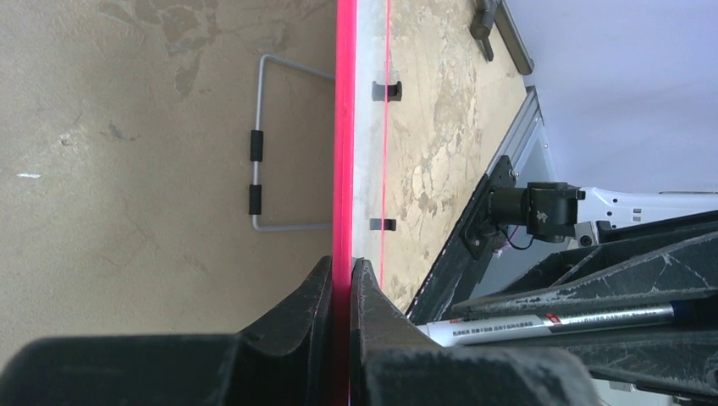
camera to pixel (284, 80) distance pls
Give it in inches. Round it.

13

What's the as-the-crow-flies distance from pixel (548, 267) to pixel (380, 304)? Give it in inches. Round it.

5

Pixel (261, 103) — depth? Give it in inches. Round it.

12

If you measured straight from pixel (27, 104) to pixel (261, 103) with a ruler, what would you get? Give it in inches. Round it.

6

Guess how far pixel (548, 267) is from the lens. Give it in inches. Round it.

7

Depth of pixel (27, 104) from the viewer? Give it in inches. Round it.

8

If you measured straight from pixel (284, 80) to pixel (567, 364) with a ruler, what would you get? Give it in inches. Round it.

13

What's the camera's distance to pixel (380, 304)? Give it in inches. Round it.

4

